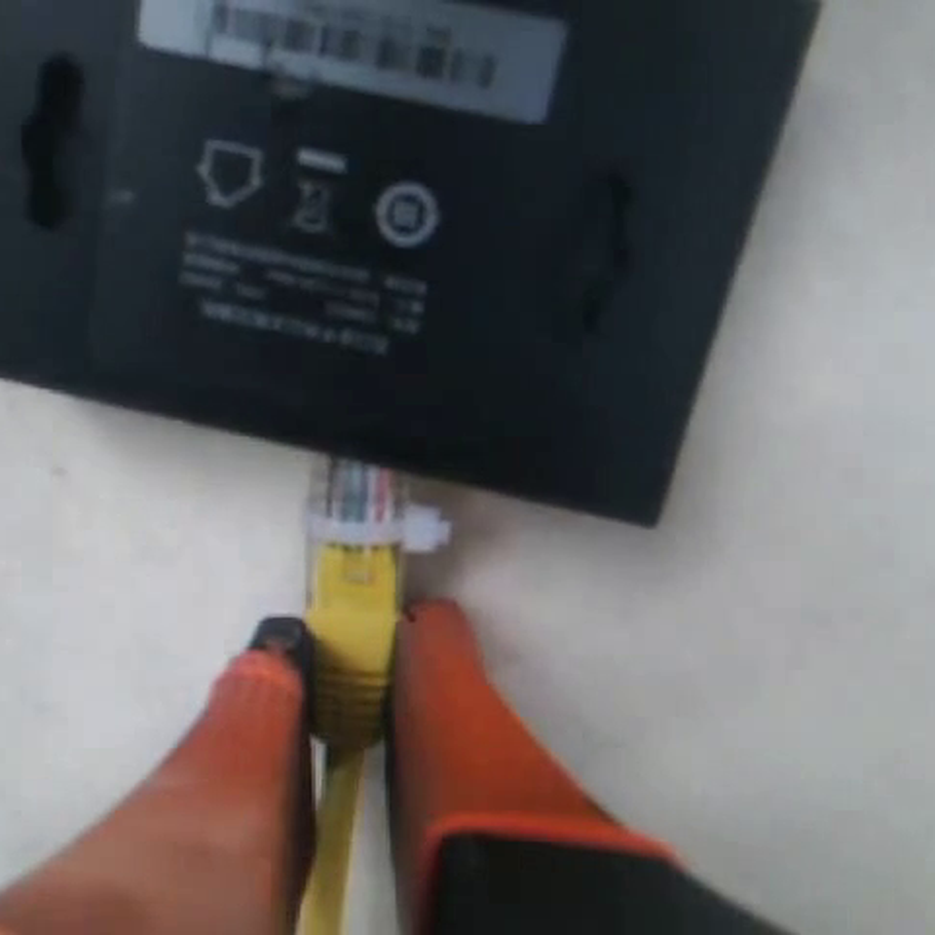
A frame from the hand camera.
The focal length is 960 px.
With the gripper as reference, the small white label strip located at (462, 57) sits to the right.
